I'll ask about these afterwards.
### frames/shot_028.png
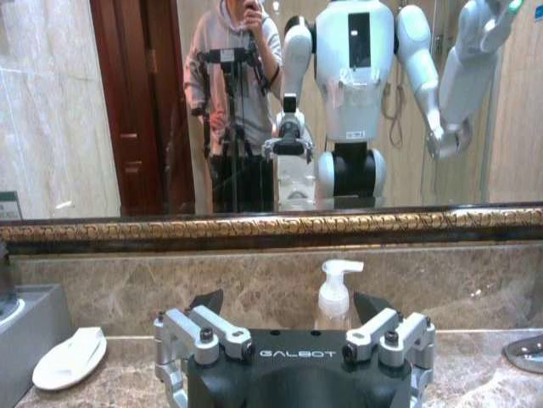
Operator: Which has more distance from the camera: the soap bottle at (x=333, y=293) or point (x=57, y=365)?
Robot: Point (x=57, y=365).
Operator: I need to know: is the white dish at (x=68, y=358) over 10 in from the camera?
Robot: Yes.
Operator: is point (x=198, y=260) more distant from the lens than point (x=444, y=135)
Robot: No.
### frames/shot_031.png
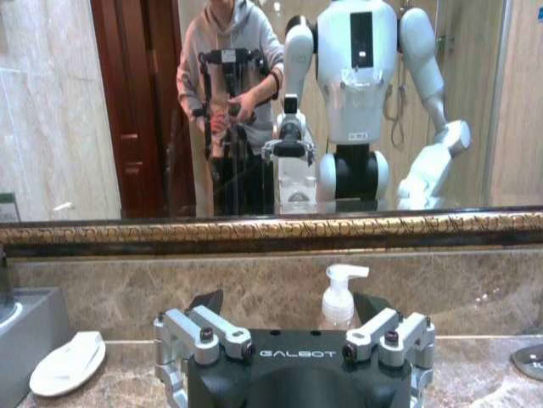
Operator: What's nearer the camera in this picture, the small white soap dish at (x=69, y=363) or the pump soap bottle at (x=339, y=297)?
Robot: The pump soap bottle.
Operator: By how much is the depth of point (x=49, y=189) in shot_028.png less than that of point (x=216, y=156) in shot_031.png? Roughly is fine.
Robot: 26 in.
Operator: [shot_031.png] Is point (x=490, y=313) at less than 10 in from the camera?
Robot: No.
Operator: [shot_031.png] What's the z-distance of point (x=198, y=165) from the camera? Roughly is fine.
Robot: Approximately 66 in.
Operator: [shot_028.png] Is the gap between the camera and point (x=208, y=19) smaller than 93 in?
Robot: Yes.
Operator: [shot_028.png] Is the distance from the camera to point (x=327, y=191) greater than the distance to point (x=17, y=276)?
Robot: Yes.
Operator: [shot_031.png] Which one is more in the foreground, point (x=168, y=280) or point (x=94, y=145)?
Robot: Point (x=168, y=280).
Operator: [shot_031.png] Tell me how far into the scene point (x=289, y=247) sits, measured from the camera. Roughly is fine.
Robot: Approximately 18 in.
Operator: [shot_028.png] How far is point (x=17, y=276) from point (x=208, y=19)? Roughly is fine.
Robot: Approximately 44 in.
